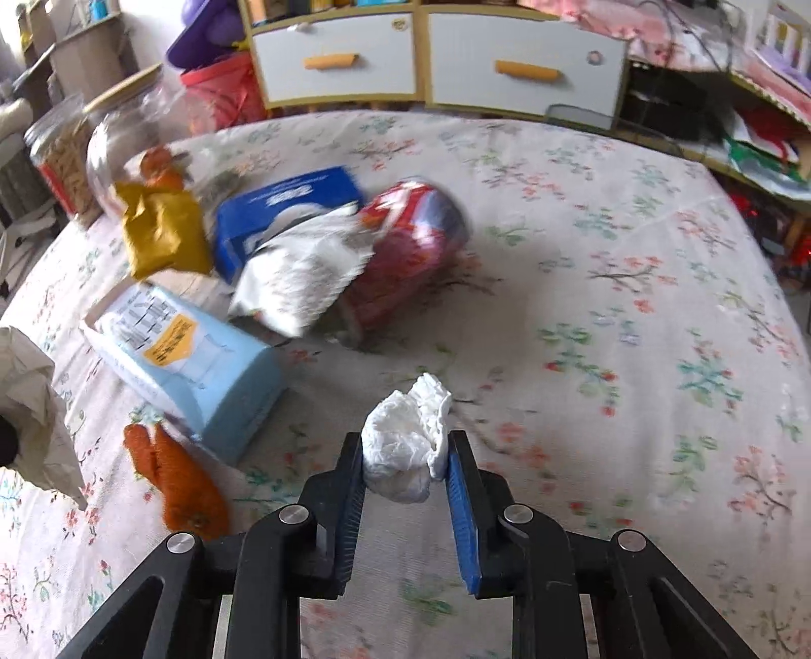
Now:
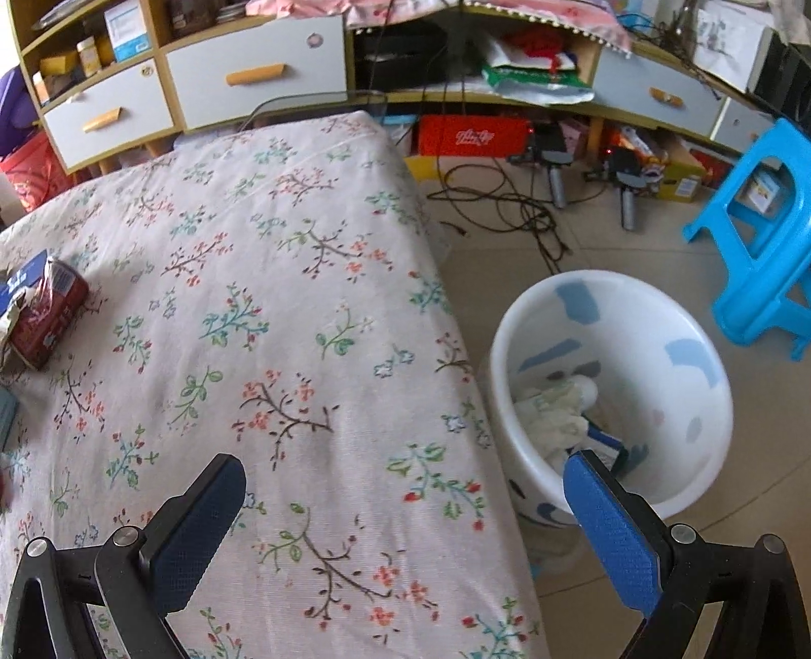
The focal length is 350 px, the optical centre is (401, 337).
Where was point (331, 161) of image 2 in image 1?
[716, 216]
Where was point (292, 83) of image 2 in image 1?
[561, 92]
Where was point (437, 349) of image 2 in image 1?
out of view
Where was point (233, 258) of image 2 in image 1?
[682, 296]
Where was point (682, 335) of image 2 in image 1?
out of view
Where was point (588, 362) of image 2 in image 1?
out of view
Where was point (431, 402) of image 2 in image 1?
out of view
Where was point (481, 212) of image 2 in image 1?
hidden
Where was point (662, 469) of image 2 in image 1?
out of view
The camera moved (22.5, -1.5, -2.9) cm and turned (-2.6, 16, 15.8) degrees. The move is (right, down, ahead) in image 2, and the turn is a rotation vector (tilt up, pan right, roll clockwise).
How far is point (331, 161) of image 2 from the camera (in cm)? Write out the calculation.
In image 1: (716, 216)
Lens distortion: too large to triangulate
Depth ≈ 26.7 cm
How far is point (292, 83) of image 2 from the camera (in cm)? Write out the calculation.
In image 1: (561, 92)
Lens distortion: too large to triangulate
Depth ≈ 50.7 cm
